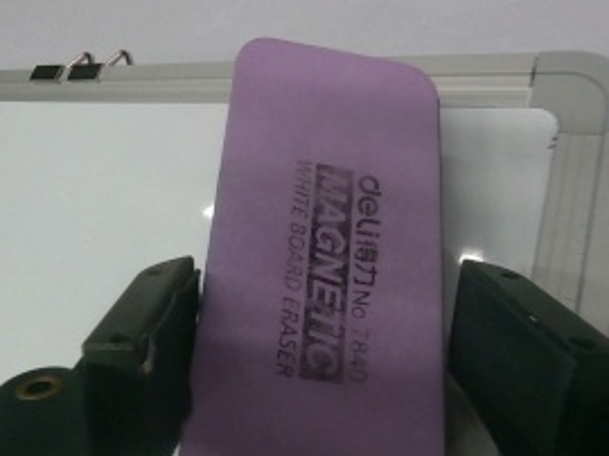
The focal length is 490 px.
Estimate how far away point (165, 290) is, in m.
0.085
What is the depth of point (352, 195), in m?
0.098
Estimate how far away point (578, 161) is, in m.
0.122
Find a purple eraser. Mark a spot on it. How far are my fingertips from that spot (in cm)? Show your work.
Where the fingertips would meet: at (315, 299), depth ≈ 11.2 cm
Purple eraser: at (312, 454), depth ≈ 8.4 cm
Ahead = object depth - fingertip depth = 8.4 - 11.2 = -2.8 cm
Right of the fingertips ≈ -0.3 cm
Down from the fingertips ≈ 2.5 cm
Total distance = √(ahead² + right² + down²) = √((-2.8)² + (-0.3)² + 2.5²) = 3.8 cm
